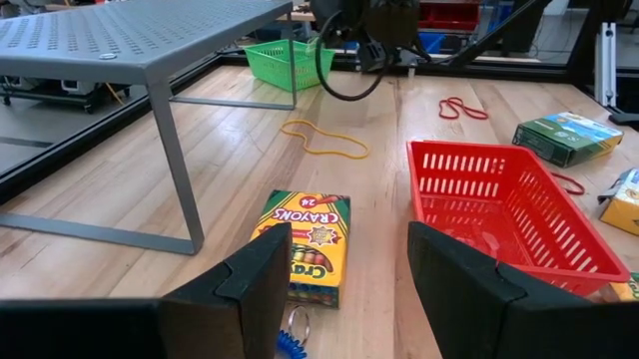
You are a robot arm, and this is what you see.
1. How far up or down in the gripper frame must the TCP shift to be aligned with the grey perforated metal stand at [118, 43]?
7.1 cm up
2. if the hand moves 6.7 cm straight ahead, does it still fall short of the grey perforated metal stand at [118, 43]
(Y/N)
Y
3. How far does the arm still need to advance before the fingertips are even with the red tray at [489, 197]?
19.9 cm
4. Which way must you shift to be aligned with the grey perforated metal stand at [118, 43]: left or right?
left
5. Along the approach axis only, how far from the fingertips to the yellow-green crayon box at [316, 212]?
14.9 cm
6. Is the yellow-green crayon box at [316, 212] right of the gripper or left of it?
left
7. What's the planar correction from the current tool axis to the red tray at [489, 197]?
15.6 cm right and 6.8 cm down
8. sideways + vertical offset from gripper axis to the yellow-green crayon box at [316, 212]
1.6 cm left and 6.1 cm down
